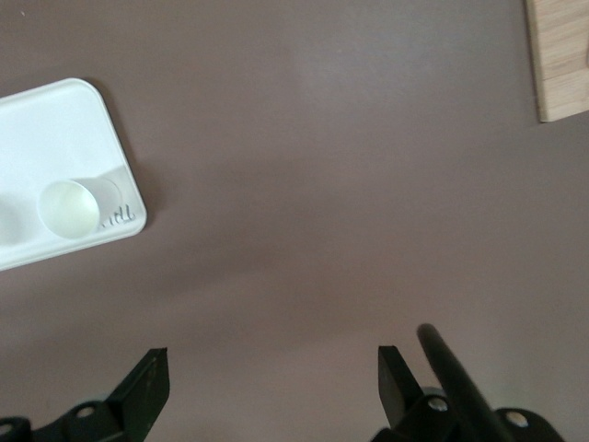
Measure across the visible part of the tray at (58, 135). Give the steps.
Real size ≈ 22.4 cm
Edges: (33, 89), (75, 250)
Size in the image = √((75 − 33)² + (250 − 89)²) = 166 px
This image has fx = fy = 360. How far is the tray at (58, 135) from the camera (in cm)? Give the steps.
Distance = focal length × real size ÷ size in the image = 360 × 22.4 ÷ 166 = 48.6 cm
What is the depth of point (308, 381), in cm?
60.4
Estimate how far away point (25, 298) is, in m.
0.556
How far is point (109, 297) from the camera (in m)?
0.557
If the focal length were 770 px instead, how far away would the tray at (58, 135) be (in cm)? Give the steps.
Distance = focal length × real size ÷ size in the image = 770 × 22.4 ÷ 166 = 103.9 cm
